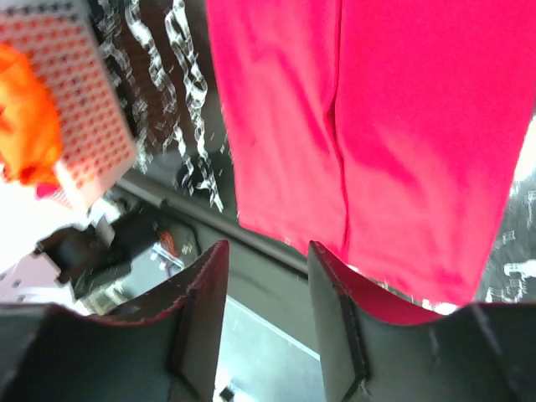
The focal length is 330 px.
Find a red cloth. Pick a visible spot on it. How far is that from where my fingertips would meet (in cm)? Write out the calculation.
Where the fingertips would meet: pixel (267, 247), depth ≈ 14.9 cm
Red cloth: pixel (377, 116), depth ≈ 20.3 cm
Forward = object depth - fingertip depth = 20.3 - 14.9 = 5.4 cm
Right of the fingertips ≈ 6.7 cm
Down from the fingertips ≈ -7.4 cm
Distance = √(forward² + right² + down²) = √(5.4² + 6.7² + (-7.4)²) = 11.3 cm
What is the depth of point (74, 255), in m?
0.376
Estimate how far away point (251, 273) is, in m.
0.400
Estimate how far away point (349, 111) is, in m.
0.211
